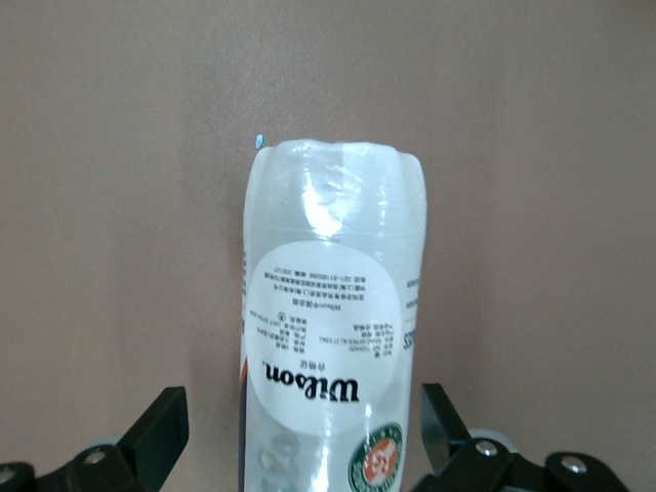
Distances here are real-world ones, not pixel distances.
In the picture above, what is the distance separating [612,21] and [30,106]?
11.49 inches

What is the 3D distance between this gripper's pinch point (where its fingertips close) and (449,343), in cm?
8.9

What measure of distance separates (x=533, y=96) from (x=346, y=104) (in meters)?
0.095

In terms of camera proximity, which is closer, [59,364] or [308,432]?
[308,432]

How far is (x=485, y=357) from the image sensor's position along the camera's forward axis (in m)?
0.214

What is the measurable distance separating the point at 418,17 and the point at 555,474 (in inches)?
7.68

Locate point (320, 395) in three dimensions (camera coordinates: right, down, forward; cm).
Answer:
(-0.4, 5.2, 13.9)

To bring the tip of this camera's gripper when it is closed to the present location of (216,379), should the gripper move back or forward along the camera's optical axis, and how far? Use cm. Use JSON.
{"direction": "forward", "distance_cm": 4.8}

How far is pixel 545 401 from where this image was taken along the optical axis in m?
0.217

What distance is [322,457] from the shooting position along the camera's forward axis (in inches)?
5.59

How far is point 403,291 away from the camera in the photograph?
0.474 feet

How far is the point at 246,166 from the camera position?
0.656 ft

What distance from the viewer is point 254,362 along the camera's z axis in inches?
5.88

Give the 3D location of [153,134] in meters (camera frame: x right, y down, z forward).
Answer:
(-0.089, -0.056, 0.197)

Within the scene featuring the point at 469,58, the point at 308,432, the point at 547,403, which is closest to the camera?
the point at 308,432

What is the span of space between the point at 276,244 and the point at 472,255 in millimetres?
115

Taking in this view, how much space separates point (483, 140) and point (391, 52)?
0.210 ft

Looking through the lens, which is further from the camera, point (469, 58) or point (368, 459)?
point (469, 58)

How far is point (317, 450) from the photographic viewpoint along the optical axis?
14.2cm

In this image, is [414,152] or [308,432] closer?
[308,432]

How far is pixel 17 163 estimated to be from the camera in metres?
0.197

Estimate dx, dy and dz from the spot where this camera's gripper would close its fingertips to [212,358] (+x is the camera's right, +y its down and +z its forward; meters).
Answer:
(-0.052, -0.001, 0.047)

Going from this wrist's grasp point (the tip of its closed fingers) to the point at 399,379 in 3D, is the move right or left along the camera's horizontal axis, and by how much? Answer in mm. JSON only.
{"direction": "right", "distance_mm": 36}

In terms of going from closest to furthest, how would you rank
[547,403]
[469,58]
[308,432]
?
[308,432], [469,58], [547,403]

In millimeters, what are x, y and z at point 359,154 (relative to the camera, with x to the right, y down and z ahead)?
(10, -33, 139)

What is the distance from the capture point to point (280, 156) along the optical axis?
0.144 m

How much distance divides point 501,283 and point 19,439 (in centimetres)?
27.2
